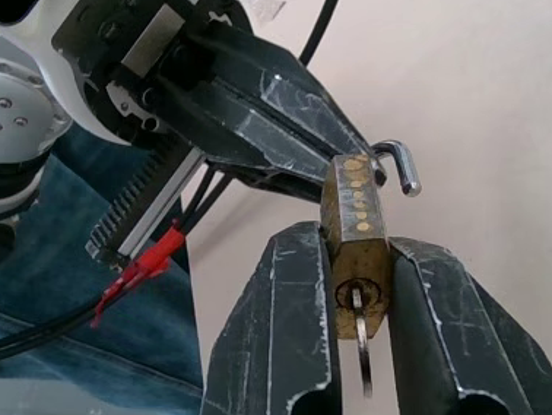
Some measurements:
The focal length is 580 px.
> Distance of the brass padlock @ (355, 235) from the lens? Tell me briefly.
Looks like 0.088m.
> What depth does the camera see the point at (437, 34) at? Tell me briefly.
Maybe 0.326m.
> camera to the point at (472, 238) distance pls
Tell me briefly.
Looks like 0.223m.
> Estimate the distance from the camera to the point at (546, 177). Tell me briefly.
Somewhere near 0.216m.
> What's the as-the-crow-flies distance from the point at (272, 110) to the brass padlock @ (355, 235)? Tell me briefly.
I get 0.052m.
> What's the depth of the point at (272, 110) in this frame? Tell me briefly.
Roughly 0.131m.
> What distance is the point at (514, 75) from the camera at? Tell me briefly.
Its depth is about 0.263m.
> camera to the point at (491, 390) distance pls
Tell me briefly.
The camera is 0.060m from the point at (491, 390).
